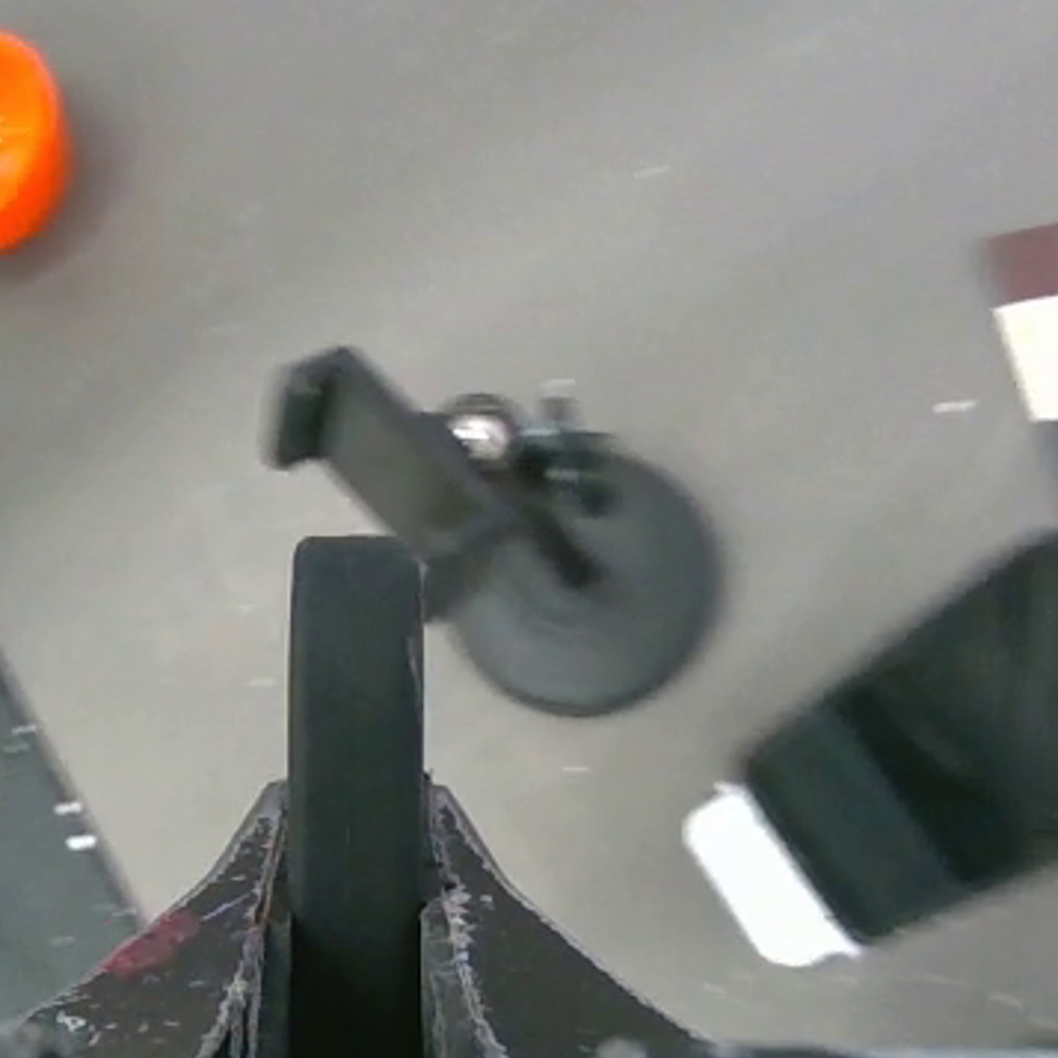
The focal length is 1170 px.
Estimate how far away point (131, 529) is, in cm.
54.9
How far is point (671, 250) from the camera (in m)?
0.510
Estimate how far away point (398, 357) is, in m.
0.532
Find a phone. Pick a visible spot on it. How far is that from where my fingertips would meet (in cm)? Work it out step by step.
Where the fingertips would meet: at (367, 808), depth ≈ 14.9 cm
Phone: at (1038, 715), depth ≈ 30.1 cm
Ahead = object depth - fingertip depth = 30.1 - 14.9 = 15.2 cm
Right of the fingertips ≈ 17.1 cm
Down from the fingertips ≈ -0.3 cm
Total distance = √(ahead² + right² + down²) = √(15.2² + 17.1² + (-0.3)²) = 22.9 cm
